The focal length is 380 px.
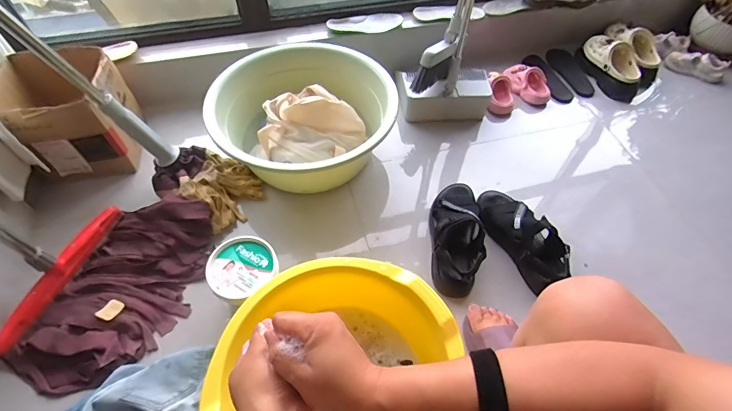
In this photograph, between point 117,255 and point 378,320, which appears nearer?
point 378,320

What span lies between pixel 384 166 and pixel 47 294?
949 millimetres

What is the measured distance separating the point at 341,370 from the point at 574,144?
193.5cm

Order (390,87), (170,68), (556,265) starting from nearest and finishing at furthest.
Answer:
(556,265)
(390,87)
(170,68)

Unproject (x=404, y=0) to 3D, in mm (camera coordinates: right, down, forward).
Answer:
(126, -670, 1240)

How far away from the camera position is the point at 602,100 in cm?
128.2

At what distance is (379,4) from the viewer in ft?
3.995

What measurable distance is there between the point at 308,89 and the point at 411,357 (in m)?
0.734

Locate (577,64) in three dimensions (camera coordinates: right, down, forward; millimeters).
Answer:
(755, -502, 1352)

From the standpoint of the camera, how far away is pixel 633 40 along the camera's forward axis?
4.317 ft

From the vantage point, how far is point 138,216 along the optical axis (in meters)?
0.903

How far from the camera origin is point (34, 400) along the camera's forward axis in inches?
27.97

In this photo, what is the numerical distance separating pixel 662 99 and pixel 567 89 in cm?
69.7

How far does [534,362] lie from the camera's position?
29.7cm

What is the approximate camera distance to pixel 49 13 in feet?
3.862

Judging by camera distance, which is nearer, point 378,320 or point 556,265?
point 378,320

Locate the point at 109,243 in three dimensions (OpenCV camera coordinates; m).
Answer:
(-0.589, 0.086, 0.870)

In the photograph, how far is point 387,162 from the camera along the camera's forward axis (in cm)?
130.4

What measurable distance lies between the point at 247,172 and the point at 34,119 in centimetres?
45.7

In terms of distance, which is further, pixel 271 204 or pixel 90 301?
pixel 271 204

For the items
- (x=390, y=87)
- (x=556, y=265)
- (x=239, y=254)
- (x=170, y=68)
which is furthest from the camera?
(x=170, y=68)

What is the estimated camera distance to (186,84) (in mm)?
1207

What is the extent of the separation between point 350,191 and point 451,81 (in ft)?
1.428
